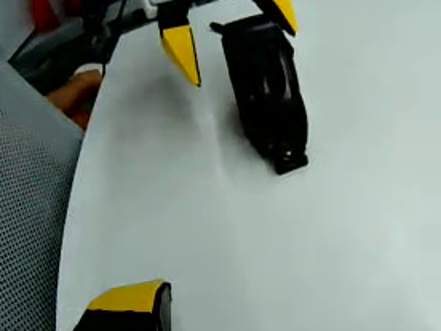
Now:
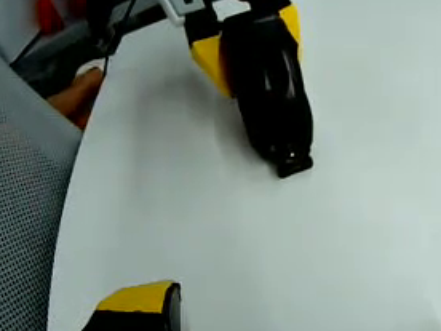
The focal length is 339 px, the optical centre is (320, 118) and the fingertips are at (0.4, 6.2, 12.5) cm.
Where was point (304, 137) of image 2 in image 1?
[299, 137]
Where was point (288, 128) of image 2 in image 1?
[283, 127]
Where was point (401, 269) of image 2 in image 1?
[394, 269]
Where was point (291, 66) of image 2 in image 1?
[288, 70]
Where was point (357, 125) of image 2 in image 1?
[349, 124]
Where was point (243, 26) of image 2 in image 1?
[242, 31]
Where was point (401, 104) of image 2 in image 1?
[392, 106]
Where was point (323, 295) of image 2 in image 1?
[319, 289]
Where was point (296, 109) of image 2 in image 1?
[292, 109]
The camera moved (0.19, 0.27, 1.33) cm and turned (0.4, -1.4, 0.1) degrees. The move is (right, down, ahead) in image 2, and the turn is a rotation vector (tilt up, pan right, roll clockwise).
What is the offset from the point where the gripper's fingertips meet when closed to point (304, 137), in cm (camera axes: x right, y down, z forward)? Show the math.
Match in image 1: (299, 137)
Lens distortion: small
Corrected for the turn = (299, 137) rotated by (-0.4, 1.4, -0.1) degrees = (307, 139)
Shift in x = 307 - 304 = 3 px, too small to triangulate
Depth: about 22.0 cm
Right of the camera = (x - centre x) * depth / focal length = (304 - 320) * 22.0 / 339 = -1.0 cm
Down from the camera = (y - centre y) * depth / focal length = (137 - 118) * 22.0 / 339 = 1.2 cm
Offset = (right, down, depth) - fingertips = (-1.0, 1.2, 22.0) - (0.4, 6.2, 12.5) = (-1.4, -5.0, 9.5) cm
Would closing now pinch that exact spot? no
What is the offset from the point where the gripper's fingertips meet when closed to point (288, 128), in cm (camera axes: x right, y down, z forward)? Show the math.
Match in image 1: (283, 127)
Lens distortion: small
Corrected for the turn = (283, 127) rotated by (-0.4, 1.4, -0.1) degrees = (291, 129)
Shift in x = 291 - 288 = 3 px, too small to triangulate
Depth: about 21.5 cm
Right of the camera = (x - centre x) * depth / focal length = (288 - 320) * 21.5 / 339 = -2.0 cm
Down from the camera = (y - centre y) * depth / focal length = (128 - 118) * 21.5 / 339 = 0.6 cm
Offset = (right, down, depth) - fingertips = (-2.0, 0.6, 21.5) - (0.4, 6.2, 12.5) = (-2.4, -5.6, 9.0) cm
Would closing now pinch that exact spot? no
